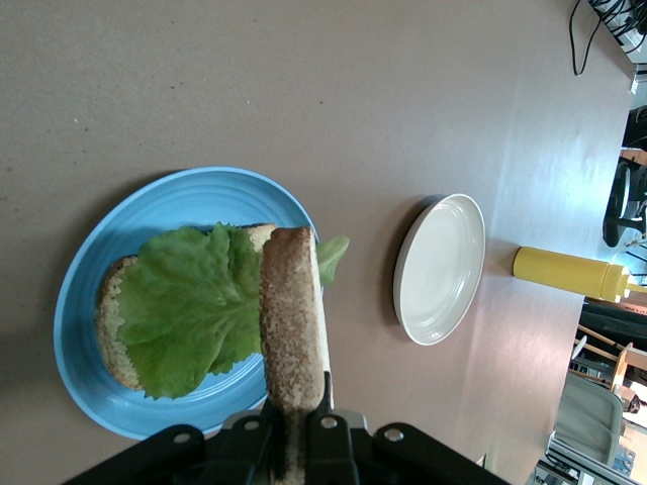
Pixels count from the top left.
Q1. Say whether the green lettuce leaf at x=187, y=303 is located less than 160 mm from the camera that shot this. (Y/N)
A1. N

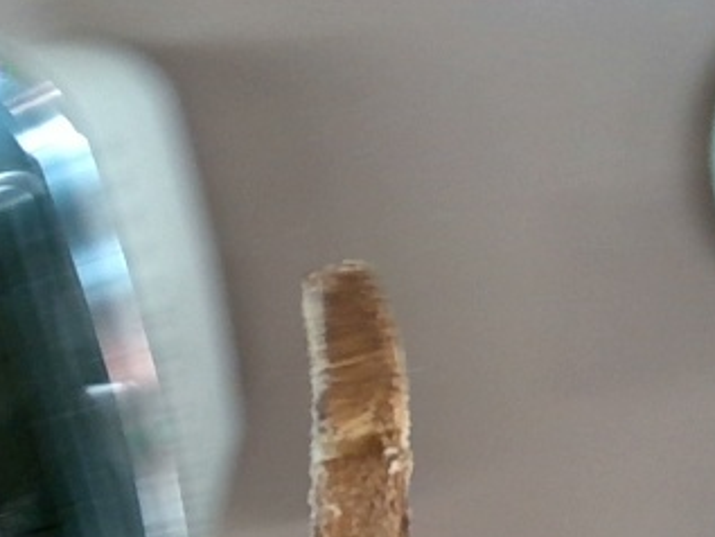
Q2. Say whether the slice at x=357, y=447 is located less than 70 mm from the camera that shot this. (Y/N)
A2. N

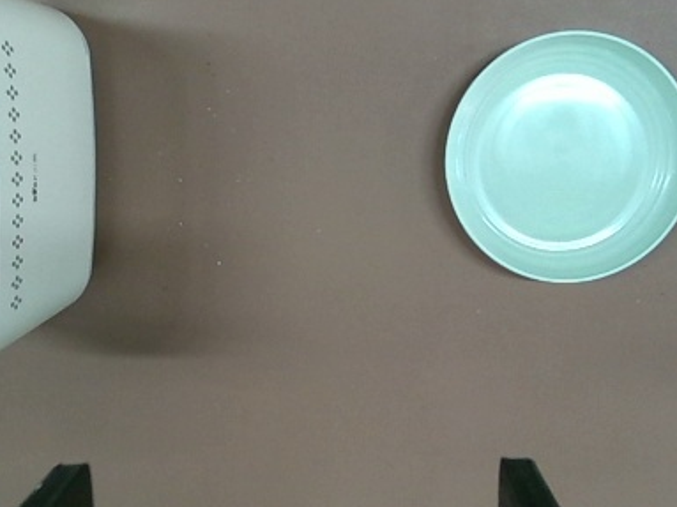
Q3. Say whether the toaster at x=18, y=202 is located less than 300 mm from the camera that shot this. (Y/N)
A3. N

